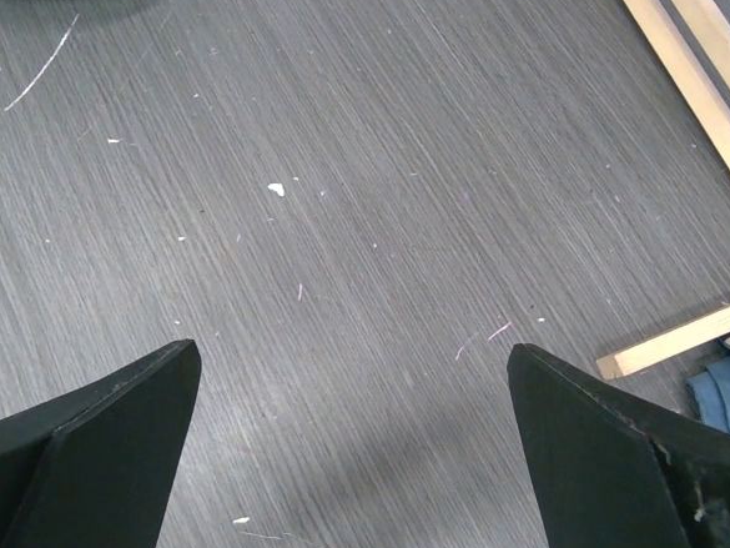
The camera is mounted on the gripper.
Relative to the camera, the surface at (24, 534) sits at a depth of 7.3 centimetres.
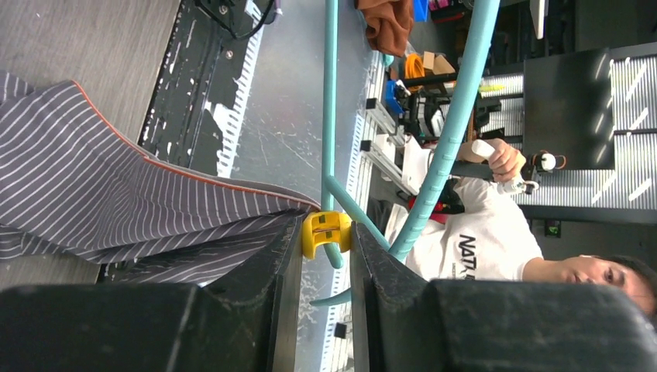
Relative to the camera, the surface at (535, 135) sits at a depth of 341.9 centimetres.
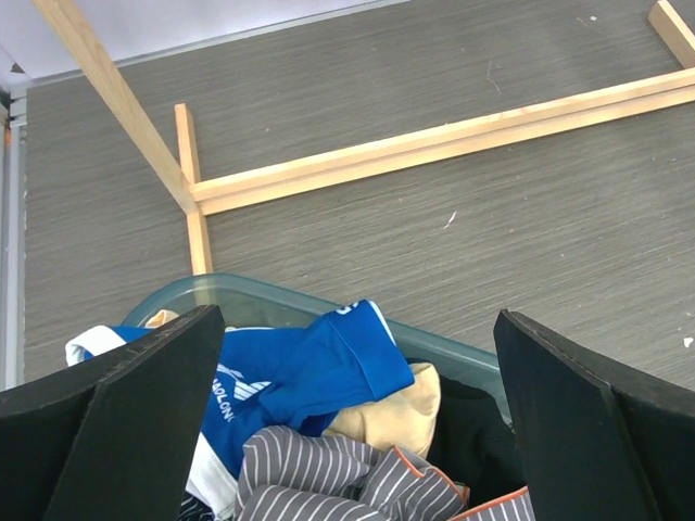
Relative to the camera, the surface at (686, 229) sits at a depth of 45.7 centimetres.
